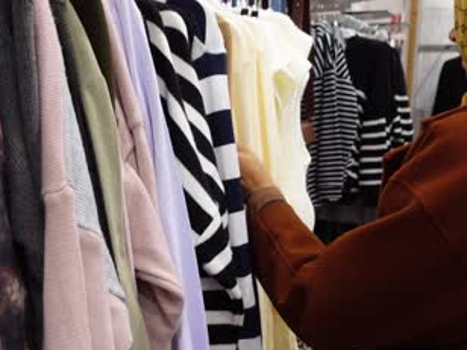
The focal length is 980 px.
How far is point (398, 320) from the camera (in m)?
1.679
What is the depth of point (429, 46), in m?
4.210
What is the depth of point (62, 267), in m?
1.344
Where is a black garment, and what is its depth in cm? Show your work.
Pixel: (331, 120)
Edge pixels: (329, 26), (331, 202)
Size in the image = sqrt((331 - 329)**2 + (202 - 26)**2) = 176 px
True size ~ 58.2 cm
Depth = focal length * true size / size in the image = 980 * 58.2 / 176 = 324.1 cm
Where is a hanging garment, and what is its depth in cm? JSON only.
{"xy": [253, 140], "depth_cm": 200.6}
